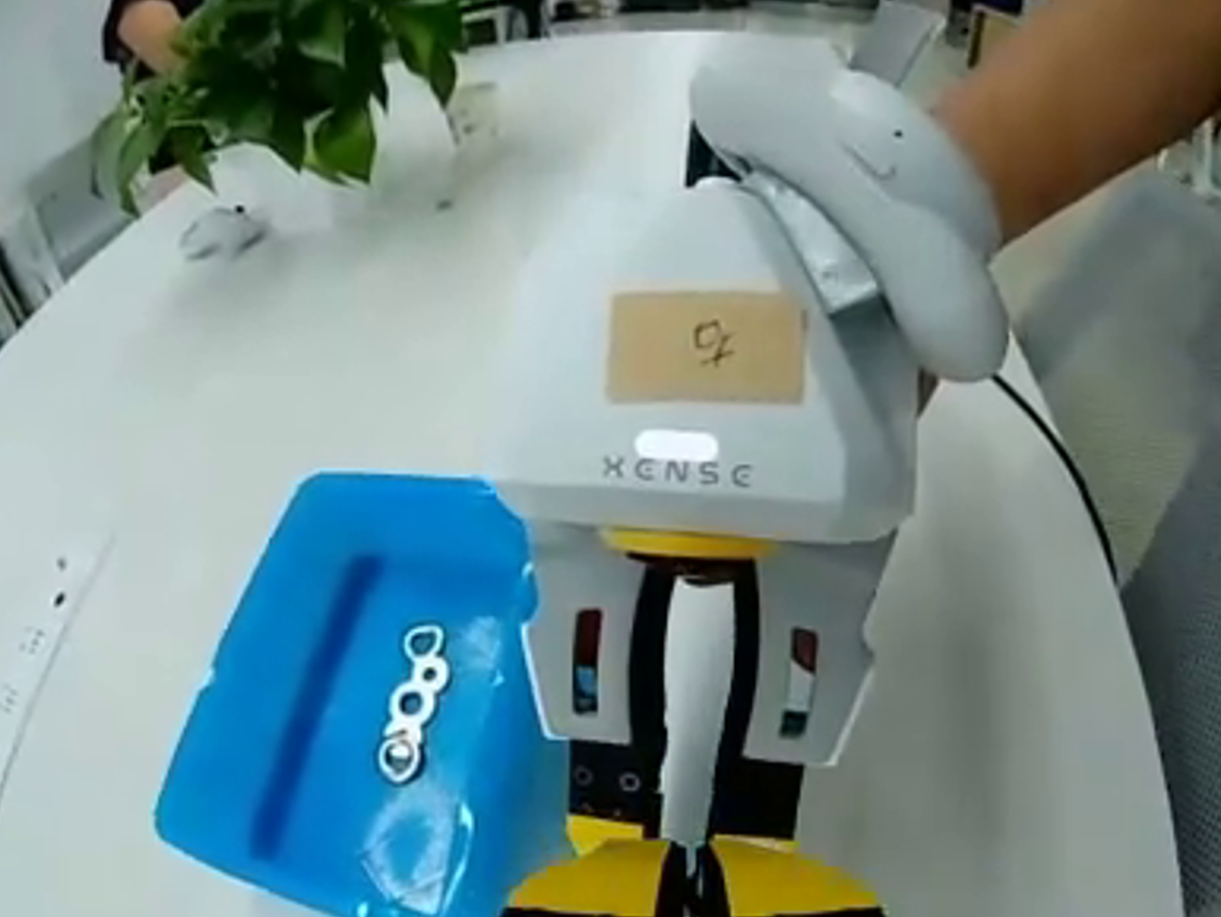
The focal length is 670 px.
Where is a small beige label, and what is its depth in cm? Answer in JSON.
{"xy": [719, 346], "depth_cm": 8.3}
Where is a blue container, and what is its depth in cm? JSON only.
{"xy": [368, 773], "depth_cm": 22.7}
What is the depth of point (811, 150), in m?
0.079
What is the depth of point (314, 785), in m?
0.221
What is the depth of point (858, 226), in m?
0.081
